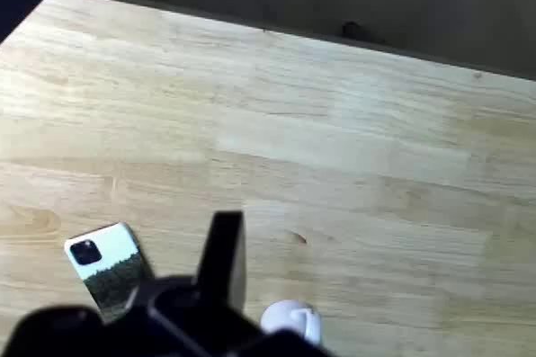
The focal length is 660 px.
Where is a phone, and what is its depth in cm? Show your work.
Position in the image: (104, 253)
Edge pixels: (84, 282), (140, 251)
Apparent size = sqrt((140 - 84)^2 + (282 - 251)^2) = 64 px
Real size ≈ 7.5 cm
Distance from the camera = focal length * real size / apparent size = 660 * 7.5 / 64 = 77.3 cm
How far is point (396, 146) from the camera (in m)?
0.727
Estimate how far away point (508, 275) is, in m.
0.821
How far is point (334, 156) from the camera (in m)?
0.726
